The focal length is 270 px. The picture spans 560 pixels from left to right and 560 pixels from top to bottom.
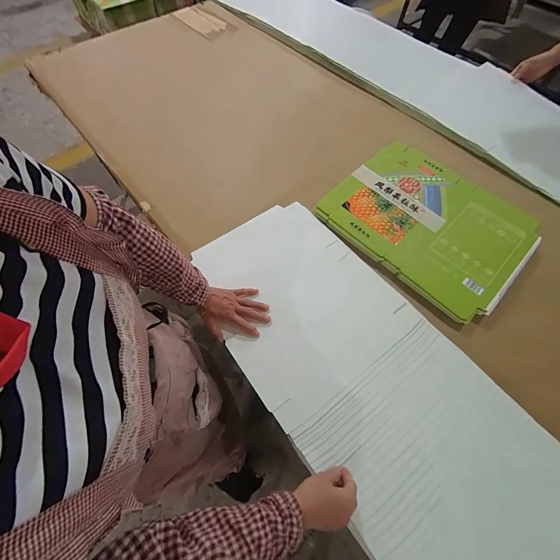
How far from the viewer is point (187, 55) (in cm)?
127.0

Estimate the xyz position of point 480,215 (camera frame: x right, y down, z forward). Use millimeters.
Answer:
(537, -172, 733)

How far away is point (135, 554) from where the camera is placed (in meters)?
0.284

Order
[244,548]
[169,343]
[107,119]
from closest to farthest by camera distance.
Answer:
[244,548]
[169,343]
[107,119]

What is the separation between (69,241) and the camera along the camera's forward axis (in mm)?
231

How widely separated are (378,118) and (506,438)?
3.585 ft

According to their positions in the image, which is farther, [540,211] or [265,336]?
[540,211]

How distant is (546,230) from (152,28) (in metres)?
1.743

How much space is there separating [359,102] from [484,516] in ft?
4.207

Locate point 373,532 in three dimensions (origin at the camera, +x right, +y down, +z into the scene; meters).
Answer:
(0.157, 0.423, 0.458)

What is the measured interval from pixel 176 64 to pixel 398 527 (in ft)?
5.807

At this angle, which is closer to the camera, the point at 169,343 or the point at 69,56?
the point at 169,343

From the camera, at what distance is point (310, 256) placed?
710 millimetres

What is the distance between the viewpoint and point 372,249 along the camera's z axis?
0.703m

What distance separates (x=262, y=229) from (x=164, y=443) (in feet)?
1.701

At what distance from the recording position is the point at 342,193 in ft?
2.514

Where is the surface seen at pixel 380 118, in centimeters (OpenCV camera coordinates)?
(39.6, -63.3, 107.5)

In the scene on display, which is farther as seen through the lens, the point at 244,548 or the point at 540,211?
the point at 540,211

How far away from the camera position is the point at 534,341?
85.0 cm

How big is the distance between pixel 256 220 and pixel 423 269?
0.447 metres

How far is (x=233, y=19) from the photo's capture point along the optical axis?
4.296 feet

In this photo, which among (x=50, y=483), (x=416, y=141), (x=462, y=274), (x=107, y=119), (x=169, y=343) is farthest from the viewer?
(x=107, y=119)

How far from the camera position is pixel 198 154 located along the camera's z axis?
1517 mm
